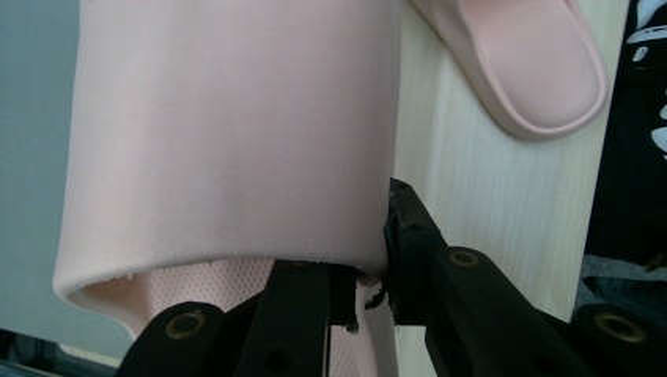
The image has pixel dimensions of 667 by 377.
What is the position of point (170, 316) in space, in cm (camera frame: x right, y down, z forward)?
(-3.0, 2.3, 6.2)

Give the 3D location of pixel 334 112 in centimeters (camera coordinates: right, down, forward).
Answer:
(0.0, -1.8, 8.1)

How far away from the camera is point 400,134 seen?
33.6 centimetres

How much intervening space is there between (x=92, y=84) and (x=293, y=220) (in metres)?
0.059

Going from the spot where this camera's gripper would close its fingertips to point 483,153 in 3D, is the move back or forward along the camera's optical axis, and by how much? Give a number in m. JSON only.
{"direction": "forward", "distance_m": 0.206}

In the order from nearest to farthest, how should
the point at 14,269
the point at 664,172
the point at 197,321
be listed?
the point at 197,321 < the point at 664,172 < the point at 14,269

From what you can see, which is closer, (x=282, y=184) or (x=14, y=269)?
(x=282, y=184)

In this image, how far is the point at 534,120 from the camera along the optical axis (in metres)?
0.281

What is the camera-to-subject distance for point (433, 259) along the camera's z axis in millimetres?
78

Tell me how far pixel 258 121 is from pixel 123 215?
1.39 inches

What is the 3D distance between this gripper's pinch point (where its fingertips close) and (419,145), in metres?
0.237

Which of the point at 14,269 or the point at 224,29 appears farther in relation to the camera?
the point at 14,269

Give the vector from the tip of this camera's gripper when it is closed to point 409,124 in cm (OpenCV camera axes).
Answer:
(6.5, -7.0, 22.0)

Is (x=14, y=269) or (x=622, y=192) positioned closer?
(x=622, y=192)

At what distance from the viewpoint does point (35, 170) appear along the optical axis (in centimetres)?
42.2

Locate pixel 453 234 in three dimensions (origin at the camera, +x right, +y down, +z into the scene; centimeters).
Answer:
(11.7, 4.5, 33.3)

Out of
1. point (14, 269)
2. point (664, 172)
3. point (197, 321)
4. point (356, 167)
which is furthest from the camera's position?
point (14, 269)

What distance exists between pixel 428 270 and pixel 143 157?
68 mm

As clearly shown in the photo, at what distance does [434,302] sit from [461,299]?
16mm

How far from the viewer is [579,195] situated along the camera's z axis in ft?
1.000

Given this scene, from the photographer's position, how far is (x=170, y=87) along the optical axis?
0.076 meters

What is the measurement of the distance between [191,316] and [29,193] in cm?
51.1

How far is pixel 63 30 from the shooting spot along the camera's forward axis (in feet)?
1.297

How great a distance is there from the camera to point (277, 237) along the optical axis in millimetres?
74

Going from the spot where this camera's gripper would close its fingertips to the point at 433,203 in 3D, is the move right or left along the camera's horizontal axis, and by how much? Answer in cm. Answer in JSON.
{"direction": "right", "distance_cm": 8.8}

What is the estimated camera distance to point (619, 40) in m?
0.289
